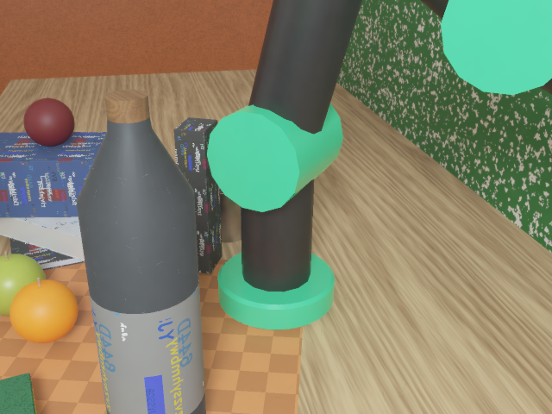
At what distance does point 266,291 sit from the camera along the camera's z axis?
706 millimetres

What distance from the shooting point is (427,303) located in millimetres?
751

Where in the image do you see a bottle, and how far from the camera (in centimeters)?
[142,267], 44.6 centimeters

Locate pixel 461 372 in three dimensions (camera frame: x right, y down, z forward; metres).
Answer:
(0.192, 0.172, 0.638)

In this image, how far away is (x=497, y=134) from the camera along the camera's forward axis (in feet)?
3.19

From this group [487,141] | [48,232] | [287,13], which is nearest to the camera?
[287,13]

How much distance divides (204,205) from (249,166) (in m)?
0.15

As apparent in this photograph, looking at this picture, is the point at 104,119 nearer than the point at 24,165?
No

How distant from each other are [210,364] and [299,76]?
31.0cm

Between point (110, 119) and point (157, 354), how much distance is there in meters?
0.19

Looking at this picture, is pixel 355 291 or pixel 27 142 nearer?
pixel 355 291

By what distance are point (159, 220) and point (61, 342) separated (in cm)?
31.7

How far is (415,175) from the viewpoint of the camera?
3.670 feet

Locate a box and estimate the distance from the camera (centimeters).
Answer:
(203, 186), 75.2 centimeters

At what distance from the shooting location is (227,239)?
0.88 m

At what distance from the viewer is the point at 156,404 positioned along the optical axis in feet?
1.65

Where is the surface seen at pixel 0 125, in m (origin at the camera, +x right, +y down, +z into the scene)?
(-0.610, -0.180, 1.358)

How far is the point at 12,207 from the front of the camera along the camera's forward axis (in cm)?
83.9

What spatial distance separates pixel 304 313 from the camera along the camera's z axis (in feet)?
2.27
